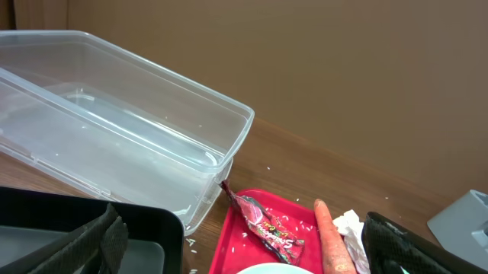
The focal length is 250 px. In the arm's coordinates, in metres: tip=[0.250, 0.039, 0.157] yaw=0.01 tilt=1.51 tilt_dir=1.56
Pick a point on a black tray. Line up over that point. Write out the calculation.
Black tray: pixel (41, 215)
Where the gripper would land: below the picture
Offset right in the picture: about -0.134 m
Offset up in the picture: about 0.087 m
Picture right, in the arm's axes = (cos(yaw), sin(yaw)) = (cos(0.01), sin(0.01)) = (1.000, 0.010)
Picture up, in the arm's axes = (-sin(yaw), cos(yaw)) = (-0.010, 1.000)
Move = offset right * picture right + offset up * picture up = -0.134 * (1.000, 0.010) + 0.087 * (-0.010, 1.000) = (-0.135, 0.086) m
Target = tip + move = (0.250, 0.039) + (-0.135, 0.086) = (0.115, 0.125) m
Length of the move = sqrt((-0.135)^2 + 0.086^2) = 0.160 m
Already lined up (within 0.02 m)? 0.160 >= 0.02, so no
